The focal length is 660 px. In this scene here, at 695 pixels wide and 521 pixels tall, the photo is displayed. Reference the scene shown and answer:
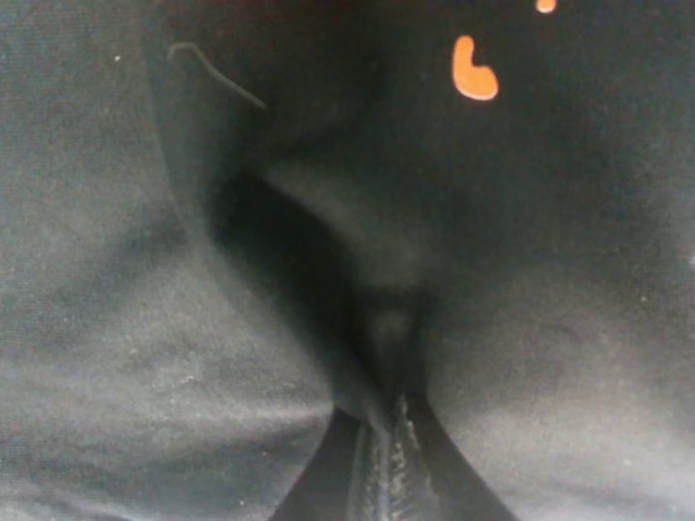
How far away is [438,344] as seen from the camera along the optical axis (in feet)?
0.399

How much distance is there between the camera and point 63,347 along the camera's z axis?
0.130 m

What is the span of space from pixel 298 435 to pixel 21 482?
0.214 ft

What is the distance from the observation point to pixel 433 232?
113 millimetres

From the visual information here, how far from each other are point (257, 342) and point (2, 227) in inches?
1.93

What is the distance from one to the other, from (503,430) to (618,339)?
0.090 ft

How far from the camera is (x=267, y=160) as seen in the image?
0.110m

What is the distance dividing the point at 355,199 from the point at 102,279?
0.049 meters

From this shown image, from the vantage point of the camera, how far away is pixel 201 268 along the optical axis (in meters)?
0.121

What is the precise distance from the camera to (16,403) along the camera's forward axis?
0.455ft

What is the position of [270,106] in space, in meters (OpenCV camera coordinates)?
(-0.013, -0.025, 0.105)

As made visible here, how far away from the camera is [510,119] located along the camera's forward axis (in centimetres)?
10.4

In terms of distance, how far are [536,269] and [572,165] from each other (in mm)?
19

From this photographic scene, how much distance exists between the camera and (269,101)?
0.105m

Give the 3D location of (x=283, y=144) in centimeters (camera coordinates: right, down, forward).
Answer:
(-1.2, -2.0, 10.9)

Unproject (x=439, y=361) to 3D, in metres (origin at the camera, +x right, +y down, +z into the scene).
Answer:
(0.016, 0.018, 0.123)

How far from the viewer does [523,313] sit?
0.389 feet

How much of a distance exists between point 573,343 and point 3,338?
10.8 centimetres
